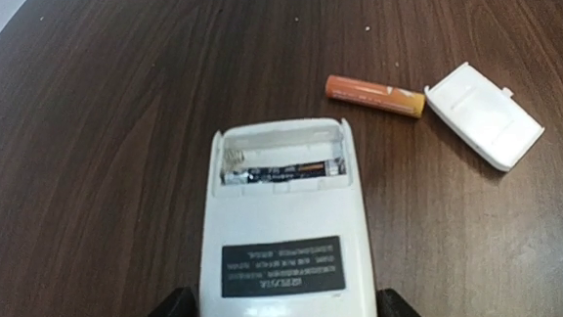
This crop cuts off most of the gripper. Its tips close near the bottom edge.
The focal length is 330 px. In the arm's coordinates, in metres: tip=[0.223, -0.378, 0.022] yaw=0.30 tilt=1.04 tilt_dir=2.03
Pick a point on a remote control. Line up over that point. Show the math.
Remote control: at (287, 225)
Going straight down, the gripper lands at: (284, 306)
Gap right in the picture ≈ 0.006 m
Gap up in the picture ≈ 0.021 m
Picture right, in the arm's axes = (cos(yaw), sin(yaw)) = (cos(0.30), sin(0.30)) = (0.955, 0.296)
Picture up, in the arm's axes = (-sin(yaw), cos(yaw)) = (-0.296, 0.955)
Move = gap right · picture right + gap up · picture up = 0.006 · (0.955, 0.296) + 0.021 · (-0.296, 0.955) = (0.000, 0.022) m
New position = tip + move = (0.223, -0.378) + (0.000, 0.022) = (0.223, -0.356) m
Distance to move = √(0.000² + 0.022²) = 0.022 m
Lined up before moving (within 0.02 m)? 0.022 ≥ 0.02, so no
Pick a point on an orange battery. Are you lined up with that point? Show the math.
Orange battery: at (375, 96)
Going straight down, the gripper lands at: (284, 306)
Gap right in the picture ≈ 0.038 m
Gap up in the picture ≈ 0.079 m
Picture right, in the arm's axes = (cos(yaw), sin(yaw)) = (cos(0.30), sin(0.30)) = (0.955, 0.296)
Picture up, in the arm's axes = (-sin(yaw), cos(yaw)) = (-0.296, 0.955)
Move = gap right · picture right + gap up · picture up = 0.038 · (0.955, 0.296) + 0.079 · (-0.296, 0.955) = (0.013, 0.087) m
New position = tip + move = (0.223, -0.378) + (0.013, 0.087) = (0.236, -0.291) m
Distance to move = √(0.013² + 0.087²) = 0.088 m
Lined up (within 0.02 m)? 0.088 ≥ 0.02, so no
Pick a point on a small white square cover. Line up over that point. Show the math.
Small white square cover: at (485, 127)
Going straight down, the gripper lands at: (284, 306)
Gap right in the picture ≈ 0.083 m
Gap up in the picture ≈ 0.061 m
Picture right, in the arm's axes = (cos(yaw), sin(yaw)) = (cos(0.30), sin(0.30)) = (0.955, 0.296)
Picture up, in the arm's axes = (-sin(yaw), cos(yaw)) = (-0.296, 0.955)
Move = gap right · picture right + gap up · picture up = 0.083 · (0.955, 0.296) + 0.061 · (-0.296, 0.955) = (0.061, 0.083) m
New position = tip + move = (0.223, -0.378) + (0.061, 0.083) = (0.284, -0.295) m
Distance to move = √(0.061² + 0.083²) = 0.103 m
Lined up before moving (within 0.02 m)? 0.103 ≥ 0.02, so no
